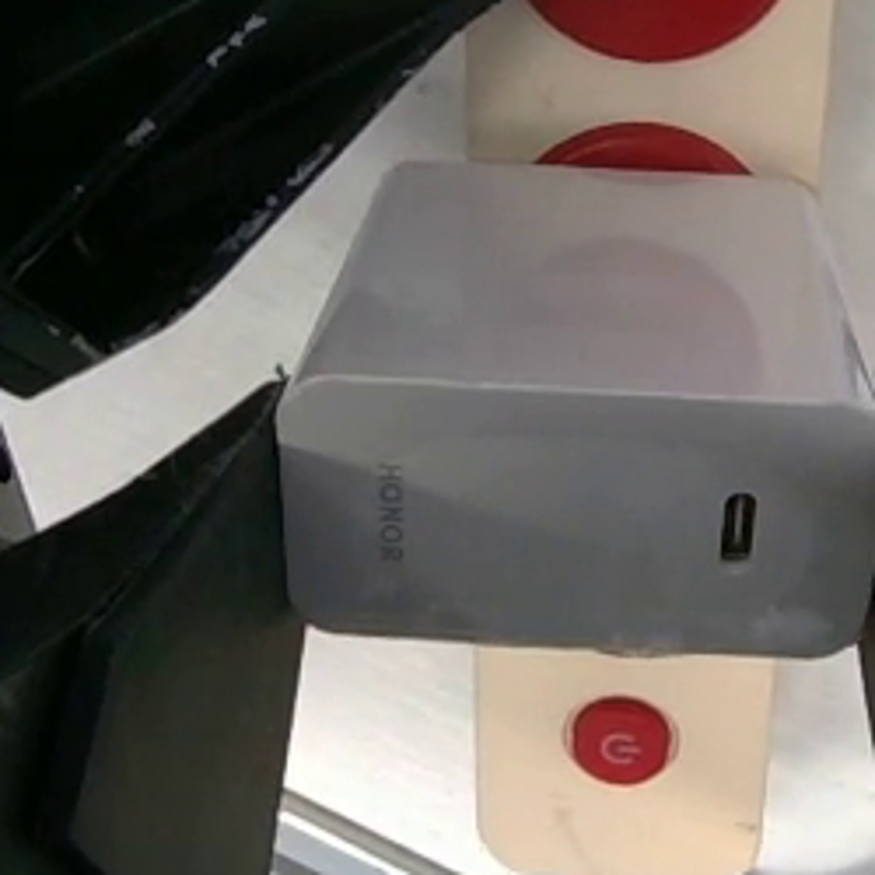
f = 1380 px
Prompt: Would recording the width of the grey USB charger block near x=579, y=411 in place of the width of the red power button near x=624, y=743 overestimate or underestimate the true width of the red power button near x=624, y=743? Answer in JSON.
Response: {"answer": "overestimate"}

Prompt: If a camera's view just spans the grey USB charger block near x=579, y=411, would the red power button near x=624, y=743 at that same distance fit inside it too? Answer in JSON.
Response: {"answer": "yes"}

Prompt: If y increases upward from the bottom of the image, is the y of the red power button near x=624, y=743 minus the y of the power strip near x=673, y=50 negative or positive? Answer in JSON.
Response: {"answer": "negative"}

